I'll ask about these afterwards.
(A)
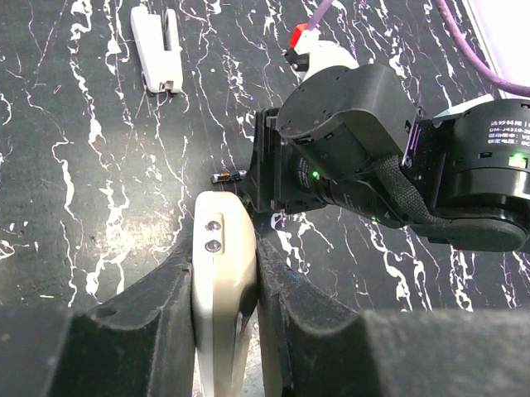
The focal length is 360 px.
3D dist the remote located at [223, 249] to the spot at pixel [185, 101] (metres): 0.353
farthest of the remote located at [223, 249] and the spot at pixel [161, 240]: spot at pixel [161, 240]
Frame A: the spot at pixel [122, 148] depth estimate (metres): 0.381
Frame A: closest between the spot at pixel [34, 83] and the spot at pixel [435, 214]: spot at pixel [435, 214]
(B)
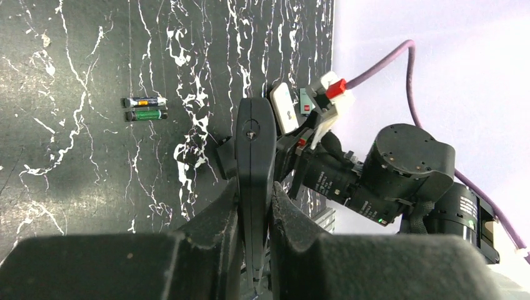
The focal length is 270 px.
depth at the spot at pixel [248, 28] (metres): 0.421
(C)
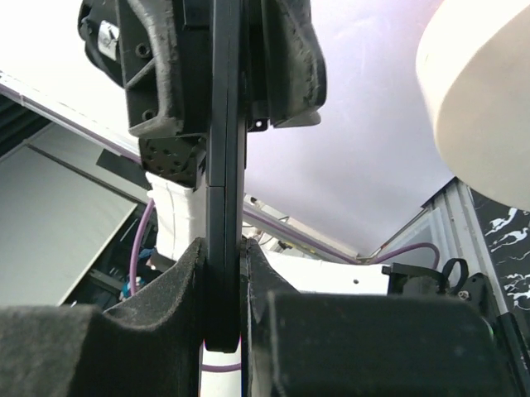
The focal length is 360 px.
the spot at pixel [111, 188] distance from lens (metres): 3.175
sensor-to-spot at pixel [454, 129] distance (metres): 0.353
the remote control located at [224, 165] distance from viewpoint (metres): 0.117
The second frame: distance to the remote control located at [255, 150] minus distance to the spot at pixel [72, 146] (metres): -0.140
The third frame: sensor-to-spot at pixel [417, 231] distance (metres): 0.714
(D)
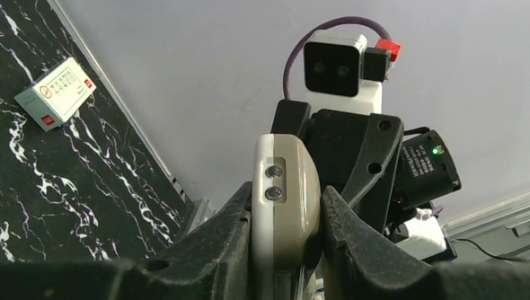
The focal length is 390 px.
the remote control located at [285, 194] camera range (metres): 0.115
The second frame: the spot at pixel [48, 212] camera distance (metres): 0.218
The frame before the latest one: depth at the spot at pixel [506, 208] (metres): 0.538
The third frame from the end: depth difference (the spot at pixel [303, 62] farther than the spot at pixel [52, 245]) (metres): 0.563
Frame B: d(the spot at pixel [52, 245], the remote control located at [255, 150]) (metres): 0.061
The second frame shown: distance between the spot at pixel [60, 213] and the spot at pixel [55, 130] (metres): 0.071
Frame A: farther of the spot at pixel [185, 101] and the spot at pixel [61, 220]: spot at pixel [185, 101]
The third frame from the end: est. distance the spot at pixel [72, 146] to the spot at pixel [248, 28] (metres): 0.304
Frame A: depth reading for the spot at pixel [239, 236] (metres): 0.116
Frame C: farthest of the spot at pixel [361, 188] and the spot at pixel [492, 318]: spot at pixel [361, 188]
